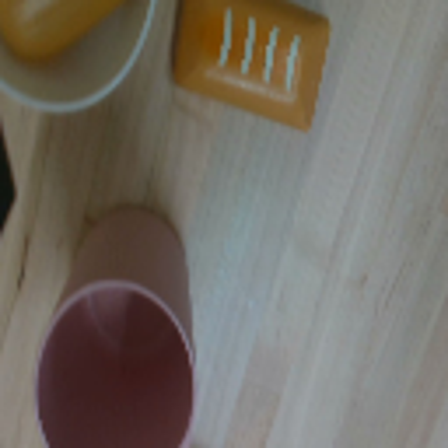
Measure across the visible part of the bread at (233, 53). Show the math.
True size ≈ 9.0 cm
Opposite edges: (177, 42), (321, 71)
Size in pixels = sqrt((321 - 177)^2 + (71 - 42)^2) = 147 px
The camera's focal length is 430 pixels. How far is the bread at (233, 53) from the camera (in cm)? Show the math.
Depth = focal length * true size / size in pixels = 430 * 9.0 / 147 = 26.3 cm
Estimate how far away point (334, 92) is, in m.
0.29
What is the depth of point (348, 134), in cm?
30.0
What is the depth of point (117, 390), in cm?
28.0
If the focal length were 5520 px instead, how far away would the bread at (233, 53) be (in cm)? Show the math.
Depth = focal length * true size / size in pixels = 5520 * 9.0 / 147 = 338.0 cm
